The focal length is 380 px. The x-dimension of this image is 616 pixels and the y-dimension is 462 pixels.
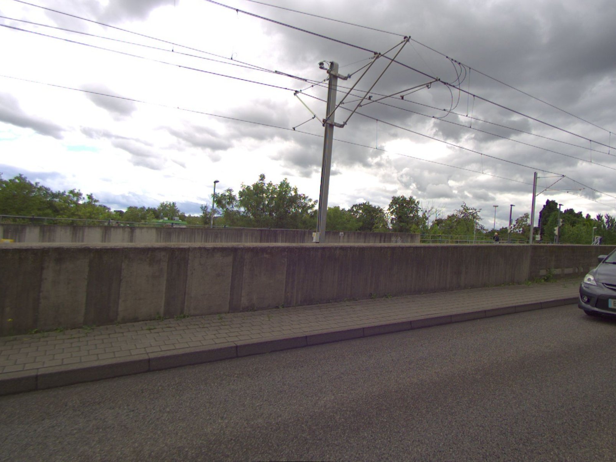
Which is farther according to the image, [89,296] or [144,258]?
[144,258]

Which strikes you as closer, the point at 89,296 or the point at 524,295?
the point at 89,296

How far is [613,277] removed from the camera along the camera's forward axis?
7570 millimetres

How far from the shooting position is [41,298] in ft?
15.0

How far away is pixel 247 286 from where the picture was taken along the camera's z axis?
20.0ft

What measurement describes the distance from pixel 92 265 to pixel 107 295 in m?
0.44

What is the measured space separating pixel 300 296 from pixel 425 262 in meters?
3.38

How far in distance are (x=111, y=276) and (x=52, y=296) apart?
0.69 metres

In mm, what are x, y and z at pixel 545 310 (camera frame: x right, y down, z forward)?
(4791, 1544, 7790)

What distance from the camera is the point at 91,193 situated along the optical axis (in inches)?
1425

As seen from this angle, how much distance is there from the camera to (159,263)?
535cm

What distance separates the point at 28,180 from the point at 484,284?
3727 cm

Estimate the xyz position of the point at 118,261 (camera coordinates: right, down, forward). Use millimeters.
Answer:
(-2563, 394, 5043)

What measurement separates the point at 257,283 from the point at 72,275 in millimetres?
2634

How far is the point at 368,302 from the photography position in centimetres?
708

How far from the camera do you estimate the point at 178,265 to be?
5.48 m

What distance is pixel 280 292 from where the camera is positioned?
6.49 metres

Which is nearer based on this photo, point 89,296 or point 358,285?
point 89,296

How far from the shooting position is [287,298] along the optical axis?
21.5 feet

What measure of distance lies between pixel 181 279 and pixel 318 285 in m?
2.51

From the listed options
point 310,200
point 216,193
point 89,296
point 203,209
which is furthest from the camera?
point 310,200

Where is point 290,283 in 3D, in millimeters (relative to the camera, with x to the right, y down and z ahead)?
(-297, 869, 6553)

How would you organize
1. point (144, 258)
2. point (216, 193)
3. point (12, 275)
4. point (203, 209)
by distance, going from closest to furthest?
point (12, 275), point (144, 258), point (203, 209), point (216, 193)
